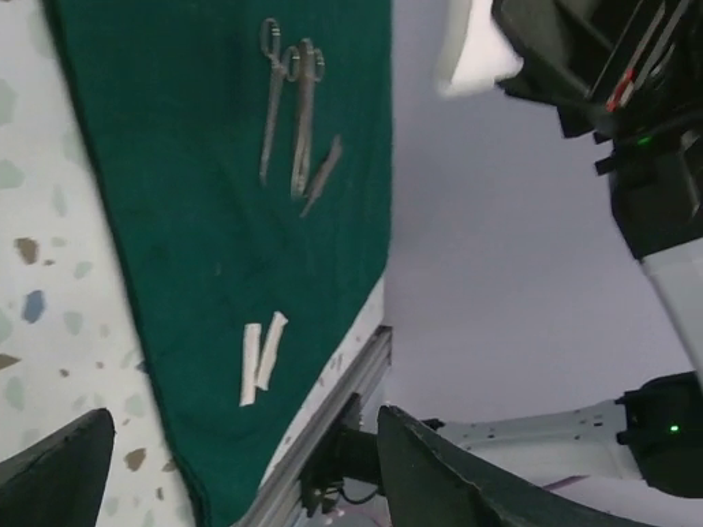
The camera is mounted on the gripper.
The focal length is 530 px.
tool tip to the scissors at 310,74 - 41.2 cm.
